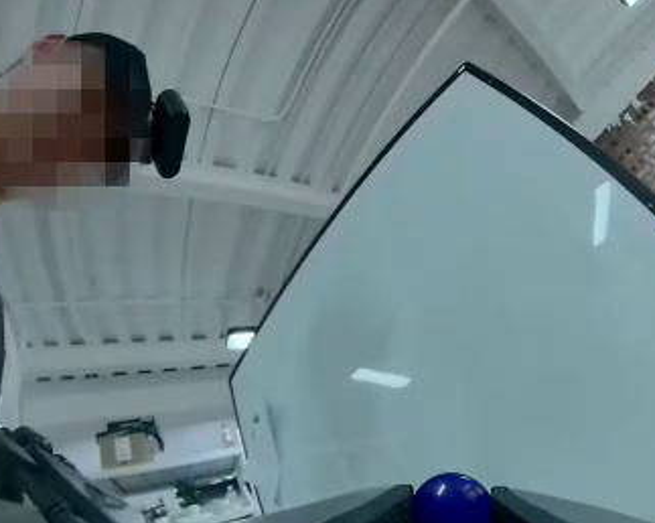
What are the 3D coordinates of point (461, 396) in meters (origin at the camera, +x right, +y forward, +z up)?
(0.182, 0.376, -0.192)

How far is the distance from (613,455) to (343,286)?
0.580 meters

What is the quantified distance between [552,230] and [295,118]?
1.771 m

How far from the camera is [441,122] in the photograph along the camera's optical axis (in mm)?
573

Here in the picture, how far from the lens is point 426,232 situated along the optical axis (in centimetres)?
51.9

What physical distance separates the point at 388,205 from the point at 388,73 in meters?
1.505

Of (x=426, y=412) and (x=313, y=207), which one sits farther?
(x=313, y=207)

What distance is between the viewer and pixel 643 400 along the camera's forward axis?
18.0 centimetres

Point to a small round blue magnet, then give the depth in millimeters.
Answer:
(451, 515), 72 millimeters

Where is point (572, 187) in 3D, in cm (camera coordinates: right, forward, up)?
(31.0, 32.1, 11.9)

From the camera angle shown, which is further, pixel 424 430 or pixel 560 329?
pixel 424 430

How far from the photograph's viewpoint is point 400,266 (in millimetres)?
550

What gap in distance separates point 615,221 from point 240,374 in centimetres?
113.7

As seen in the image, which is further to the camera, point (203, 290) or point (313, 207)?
point (203, 290)

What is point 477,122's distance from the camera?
0.495 m

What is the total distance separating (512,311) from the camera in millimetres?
349

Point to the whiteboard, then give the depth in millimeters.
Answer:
(518,323), 336 millimeters

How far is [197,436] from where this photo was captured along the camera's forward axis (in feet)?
9.209

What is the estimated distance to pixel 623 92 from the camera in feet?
5.146
